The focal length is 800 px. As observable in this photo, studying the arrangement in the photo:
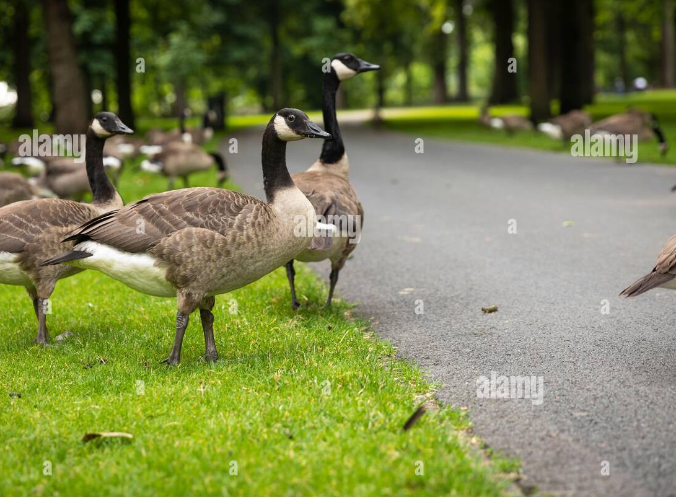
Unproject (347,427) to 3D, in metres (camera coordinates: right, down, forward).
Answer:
(0.05, 0.95, 4.24)

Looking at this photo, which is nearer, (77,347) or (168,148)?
(77,347)

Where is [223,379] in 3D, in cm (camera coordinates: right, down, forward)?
(-74, 85, 514)

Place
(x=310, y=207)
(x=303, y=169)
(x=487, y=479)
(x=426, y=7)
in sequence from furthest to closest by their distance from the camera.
(x=426, y=7) > (x=303, y=169) > (x=310, y=207) > (x=487, y=479)

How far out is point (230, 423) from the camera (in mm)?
4335

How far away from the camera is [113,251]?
5.26 m

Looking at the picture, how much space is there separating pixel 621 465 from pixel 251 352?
2814mm

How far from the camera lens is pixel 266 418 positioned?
14.5 ft

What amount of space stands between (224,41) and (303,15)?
6337 millimetres

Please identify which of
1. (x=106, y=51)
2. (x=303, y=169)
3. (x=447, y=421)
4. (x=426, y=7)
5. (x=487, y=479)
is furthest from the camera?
(x=426, y=7)

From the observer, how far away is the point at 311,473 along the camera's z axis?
3.71 meters

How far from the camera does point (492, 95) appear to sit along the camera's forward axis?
45.8m

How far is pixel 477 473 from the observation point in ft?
12.0

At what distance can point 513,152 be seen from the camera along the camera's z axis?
22.7 metres

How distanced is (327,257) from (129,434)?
2844mm

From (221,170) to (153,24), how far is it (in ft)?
71.3

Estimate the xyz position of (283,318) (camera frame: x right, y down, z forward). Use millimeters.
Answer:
(-468, 598, 6844)

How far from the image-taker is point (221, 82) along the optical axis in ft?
208

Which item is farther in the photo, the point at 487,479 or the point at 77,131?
the point at 77,131

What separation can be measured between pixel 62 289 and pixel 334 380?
182 inches

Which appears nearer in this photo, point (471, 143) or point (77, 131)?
point (77, 131)

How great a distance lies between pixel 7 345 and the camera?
6.33 meters

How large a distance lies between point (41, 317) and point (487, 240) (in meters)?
5.92
